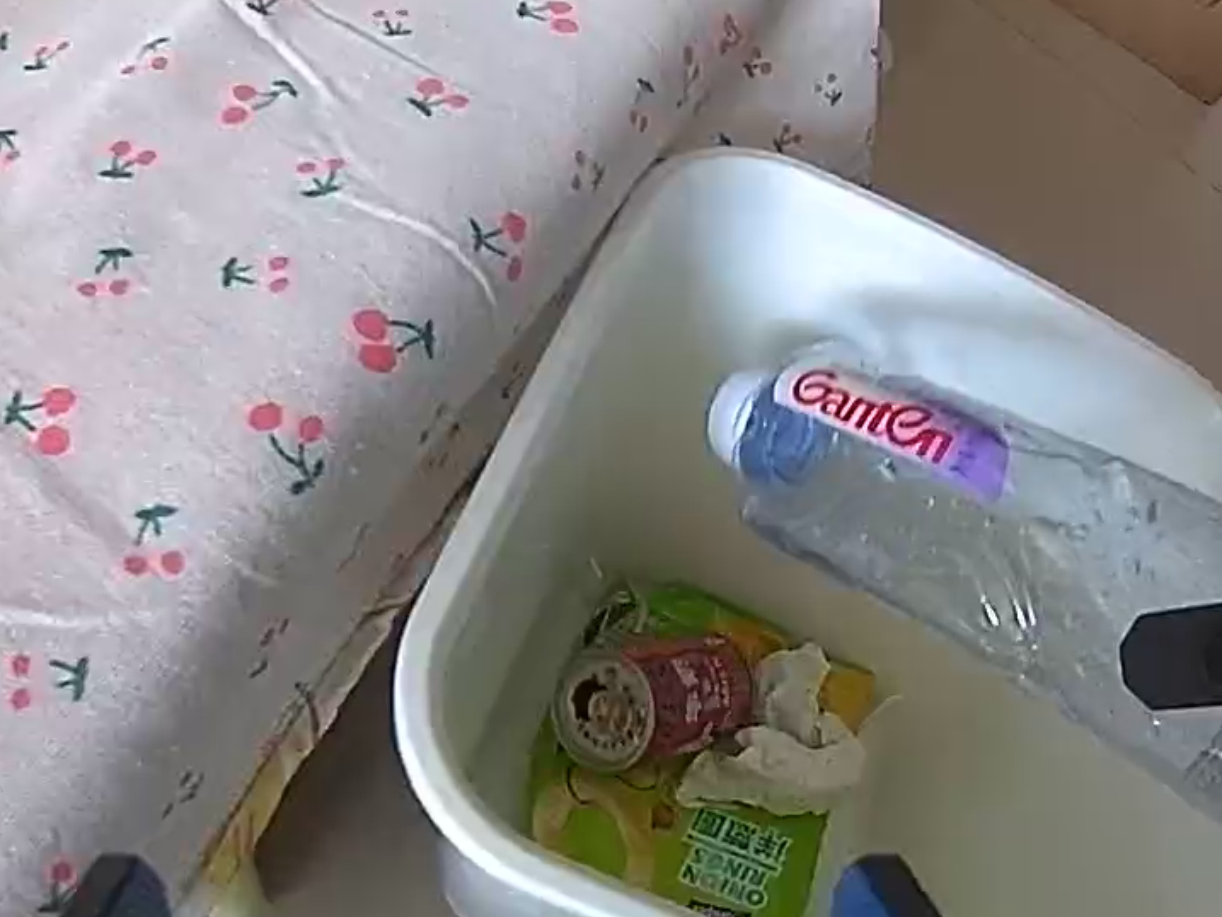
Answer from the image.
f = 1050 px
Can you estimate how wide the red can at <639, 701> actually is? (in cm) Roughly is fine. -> Close to 5 cm.
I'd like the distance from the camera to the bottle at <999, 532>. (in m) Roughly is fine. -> The depth is 0.21 m.
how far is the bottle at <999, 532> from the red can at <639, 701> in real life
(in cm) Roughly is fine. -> 25 cm
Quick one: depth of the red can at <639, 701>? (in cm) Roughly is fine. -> 45 cm from the camera.
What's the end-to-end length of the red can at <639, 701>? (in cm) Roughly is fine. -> Around 9 cm long.
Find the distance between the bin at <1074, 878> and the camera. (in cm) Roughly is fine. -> The bin at <1074, 878> sits about 29 cm away.
